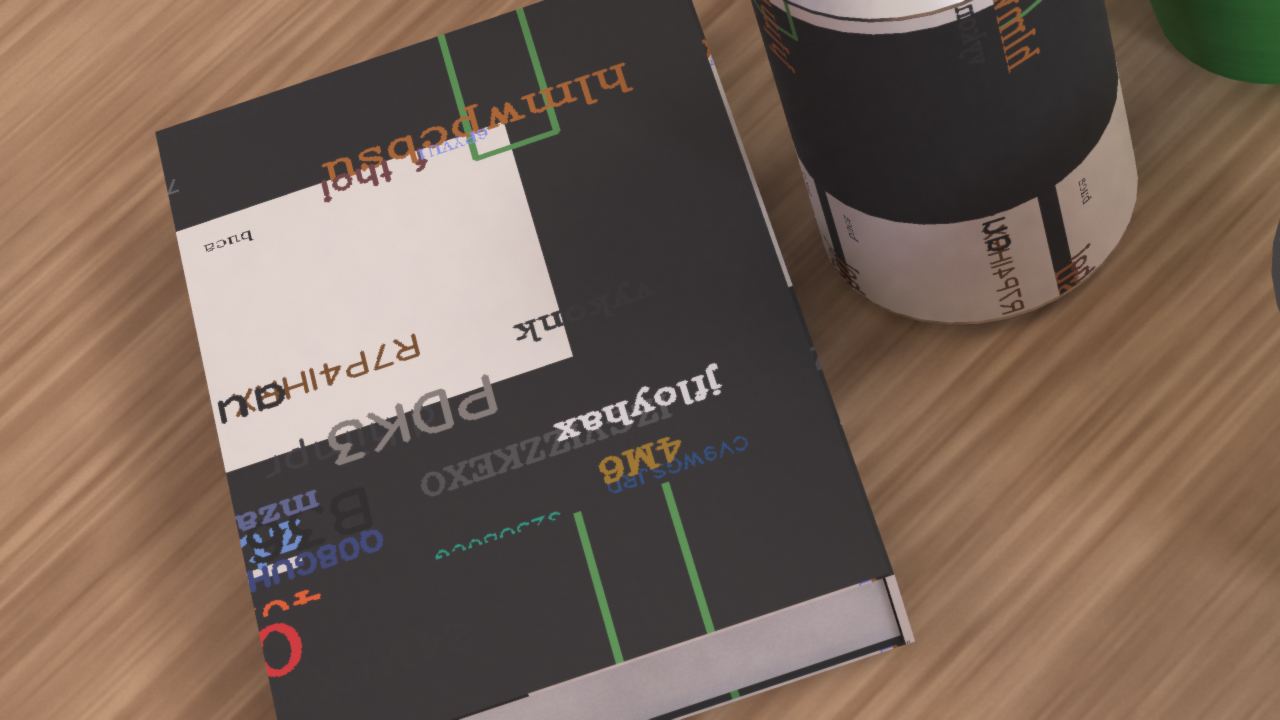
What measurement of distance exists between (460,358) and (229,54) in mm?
153

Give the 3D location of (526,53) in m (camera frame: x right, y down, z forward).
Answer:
(-0.027, -0.073, 0.900)

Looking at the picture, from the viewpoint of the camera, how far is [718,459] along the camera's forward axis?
2.664 feet

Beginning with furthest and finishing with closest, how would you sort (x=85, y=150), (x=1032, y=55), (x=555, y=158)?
(x=85, y=150) → (x=555, y=158) → (x=1032, y=55)

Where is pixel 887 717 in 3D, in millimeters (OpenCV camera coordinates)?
(52, 75, 794)

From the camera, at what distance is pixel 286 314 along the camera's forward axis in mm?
866

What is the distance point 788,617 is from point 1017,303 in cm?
10.0

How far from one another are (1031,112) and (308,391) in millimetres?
176

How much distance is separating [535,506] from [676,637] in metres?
0.050

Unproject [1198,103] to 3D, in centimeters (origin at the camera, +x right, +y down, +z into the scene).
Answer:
(13.0, -6.0, 87.8)

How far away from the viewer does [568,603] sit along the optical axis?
2.617ft

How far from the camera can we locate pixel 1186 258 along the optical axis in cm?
85.1

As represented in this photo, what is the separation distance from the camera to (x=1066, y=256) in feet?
2.750

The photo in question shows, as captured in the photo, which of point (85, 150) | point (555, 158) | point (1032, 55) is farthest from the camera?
point (85, 150)

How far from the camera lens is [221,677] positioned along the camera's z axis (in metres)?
0.840

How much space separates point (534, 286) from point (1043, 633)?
144mm

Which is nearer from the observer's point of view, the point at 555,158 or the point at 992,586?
the point at 992,586

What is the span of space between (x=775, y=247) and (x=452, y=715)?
135mm

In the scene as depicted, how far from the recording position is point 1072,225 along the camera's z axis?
2.732 feet

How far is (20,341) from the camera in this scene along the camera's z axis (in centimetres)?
91.7

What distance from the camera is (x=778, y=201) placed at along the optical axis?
2.916ft

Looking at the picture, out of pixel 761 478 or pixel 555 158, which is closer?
pixel 761 478
